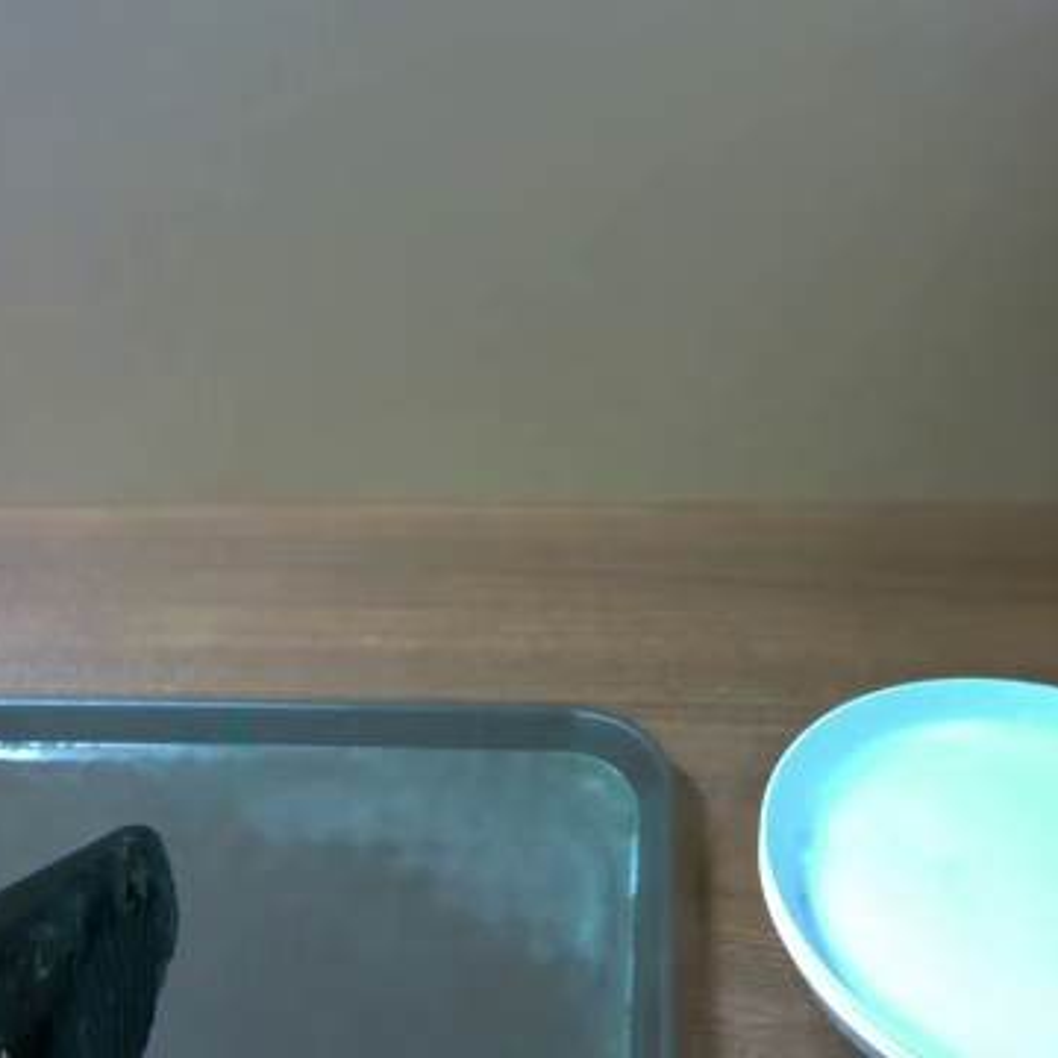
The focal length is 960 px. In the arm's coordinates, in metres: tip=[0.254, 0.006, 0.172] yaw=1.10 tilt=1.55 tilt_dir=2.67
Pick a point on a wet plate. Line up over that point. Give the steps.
Wet plate: pixel (421, 847)
Spot straight below the gripper: below the picture
Gap right in the picture ~ -0.081 m
Gap up in the picture ~ 0.196 m
Picture right, in the arm's axes = (cos(yaw), sin(yaw)) = (cos(1.10), sin(1.10)) = (0.454, 0.891)
Picture up, in the arm's axes = (-sin(yaw), cos(yaw)) = (-0.891, 0.454)
Move = gap right * picture right + gap up * picture up = -0.081 * (0.454, 0.891) + 0.196 * (-0.891, 0.454) = (-0.211, 0.017) m
New position = tip + move = (0.254, 0.006) + (-0.211, 0.017) = (0.043, 0.023) m
Distance to move = sqrt((-0.211)**2 + 0.017**2) = 0.212 m
Lined up before moving (within 0.02 m)? 0.212 >= 0.02, so no
